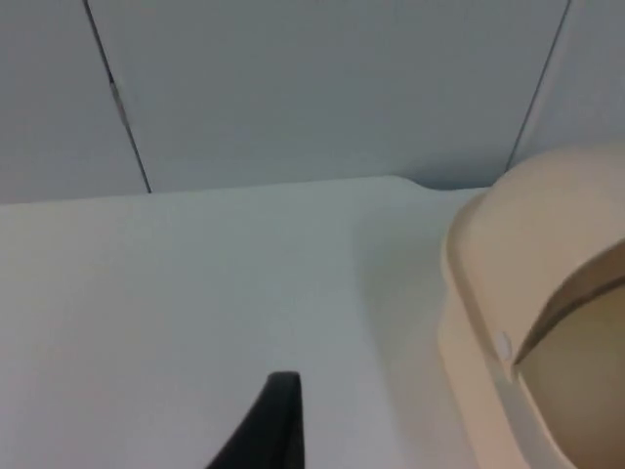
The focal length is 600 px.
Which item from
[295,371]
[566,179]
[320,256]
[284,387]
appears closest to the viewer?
[284,387]

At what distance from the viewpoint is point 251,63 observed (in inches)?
20.56

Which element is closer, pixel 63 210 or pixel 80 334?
pixel 80 334

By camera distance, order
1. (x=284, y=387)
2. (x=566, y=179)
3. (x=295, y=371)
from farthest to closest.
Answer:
(x=295, y=371) → (x=566, y=179) → (x=284, y=387)

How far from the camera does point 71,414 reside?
19.46 inches

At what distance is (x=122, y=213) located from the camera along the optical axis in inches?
24.76

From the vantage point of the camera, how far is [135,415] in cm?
49.4

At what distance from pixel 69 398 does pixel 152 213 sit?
0.679 feet

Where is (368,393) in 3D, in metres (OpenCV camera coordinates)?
(0.044, 0.125, 0.509)

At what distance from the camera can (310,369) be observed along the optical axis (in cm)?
52.1

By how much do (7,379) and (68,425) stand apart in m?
0.074

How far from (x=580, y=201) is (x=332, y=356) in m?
0.270

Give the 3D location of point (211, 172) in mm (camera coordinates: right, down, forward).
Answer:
(-110, -77, 629)

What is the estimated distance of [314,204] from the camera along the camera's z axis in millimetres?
639

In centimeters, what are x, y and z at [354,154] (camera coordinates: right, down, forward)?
(4.1, -9.6, 63.1)

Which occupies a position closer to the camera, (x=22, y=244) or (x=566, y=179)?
(x=566, y=179)

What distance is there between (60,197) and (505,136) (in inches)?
18.62

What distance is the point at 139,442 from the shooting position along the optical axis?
48.1 cm

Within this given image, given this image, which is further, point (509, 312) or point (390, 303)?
point (390, 303)

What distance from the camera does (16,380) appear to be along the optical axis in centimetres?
51.3

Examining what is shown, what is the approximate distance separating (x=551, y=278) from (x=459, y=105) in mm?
307

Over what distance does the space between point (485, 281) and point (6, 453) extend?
390 millimetres

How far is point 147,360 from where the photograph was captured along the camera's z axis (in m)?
0.525
